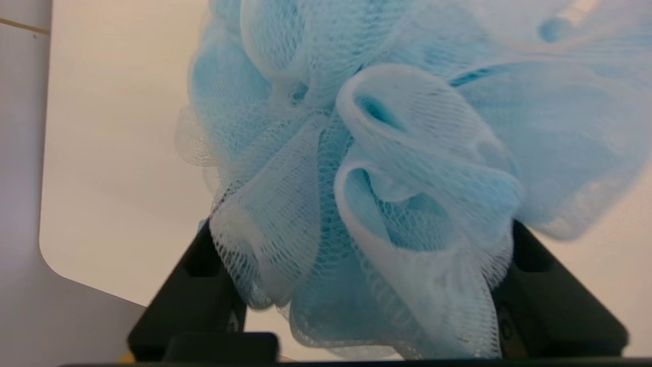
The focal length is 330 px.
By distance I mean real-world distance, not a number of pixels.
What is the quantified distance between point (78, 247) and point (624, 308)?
43.7cm

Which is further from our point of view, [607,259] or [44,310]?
[44,310]

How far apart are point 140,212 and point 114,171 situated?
0.040 meters

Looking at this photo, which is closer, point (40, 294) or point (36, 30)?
point (36, 30)

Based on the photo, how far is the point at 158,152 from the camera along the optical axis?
0.260 meters

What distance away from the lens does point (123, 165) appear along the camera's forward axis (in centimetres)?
26.5

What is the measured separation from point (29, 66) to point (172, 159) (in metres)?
0.133

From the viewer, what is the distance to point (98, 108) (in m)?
0.259

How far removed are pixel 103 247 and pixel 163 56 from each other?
0.566ft

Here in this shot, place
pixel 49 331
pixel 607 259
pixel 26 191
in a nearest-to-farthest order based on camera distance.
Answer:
pixel 607 259, pixel 26 191, pixel 49 331

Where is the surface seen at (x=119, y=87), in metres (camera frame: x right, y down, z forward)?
(-0.157, -0.072, 0.253)

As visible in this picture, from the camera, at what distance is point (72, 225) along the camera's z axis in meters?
0.285

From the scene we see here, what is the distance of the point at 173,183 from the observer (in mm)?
263

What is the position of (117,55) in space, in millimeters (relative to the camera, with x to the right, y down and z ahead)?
(-156, -95, 247)

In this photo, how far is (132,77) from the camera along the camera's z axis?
250mm

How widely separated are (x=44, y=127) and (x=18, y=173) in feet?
0.138

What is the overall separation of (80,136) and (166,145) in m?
0.076

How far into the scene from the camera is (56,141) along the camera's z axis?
10.63 inches

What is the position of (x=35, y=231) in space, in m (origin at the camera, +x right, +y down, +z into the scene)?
(-0.251, 0.044, 0.284)

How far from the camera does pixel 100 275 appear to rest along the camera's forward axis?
0.954ft

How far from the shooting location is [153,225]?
0.272 meters

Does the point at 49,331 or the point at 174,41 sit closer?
the point at 174,41

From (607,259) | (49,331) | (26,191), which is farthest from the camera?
(49,331)
